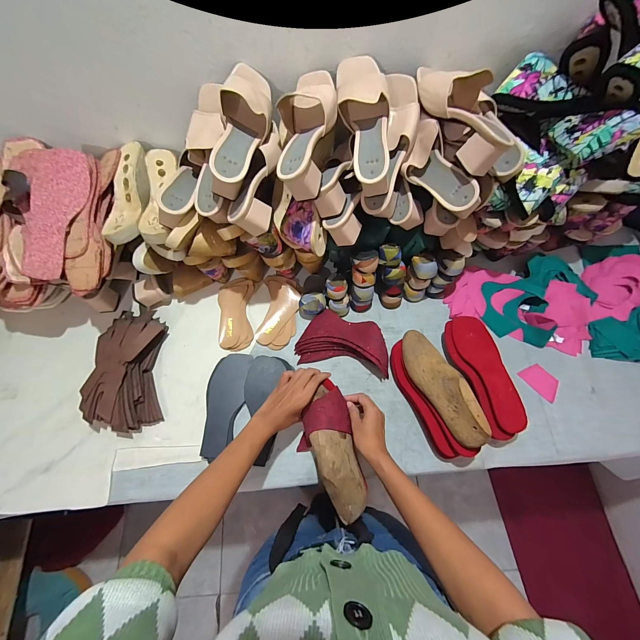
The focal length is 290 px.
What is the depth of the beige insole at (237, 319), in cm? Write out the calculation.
Opposite edges: (236, 278), (234, 351)
Real span: about 17.4 cm
Span in pixels = sqrt((236 - 234)^2 + (351 - 278)^2) = 73 px
Depth = focal length * real span / span in pixels = 290 * 17.4 / 73 = 69.1 cm
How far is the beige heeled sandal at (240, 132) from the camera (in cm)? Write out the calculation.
Opposite edges: (251, 67), (231, 200)
Real span: about 22.6 cm
Span in pixels = sqrt((251 - 231)^2 + (200 - 67)^2) = 134 px
Depth = focal length * real span / span in pixels = 290 * 22.6 / 134 = 48.9 cm
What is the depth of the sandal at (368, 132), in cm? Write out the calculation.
Opposite edges: (360, 56), (369, 196)
Real span: about 24.2 cm
Span in pixels = sqrt((369 - 360)^2 + (196 - 56)^2) = 140 px
Depth = focal length * real span / span in pixels = 290 * 24.2 / 140 = 50.1 cm
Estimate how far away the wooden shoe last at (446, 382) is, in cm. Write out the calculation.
Opposite edges: (404, 334), (485, 443)
Real span: about 25.8 cm
Span in pixels = sqrt((485 - 404)^2 + (443 - 334)^2) = 136 px
Depth = focal length * real span / span in pixels = 290 * 25.8 / 136 = 55.0 cm
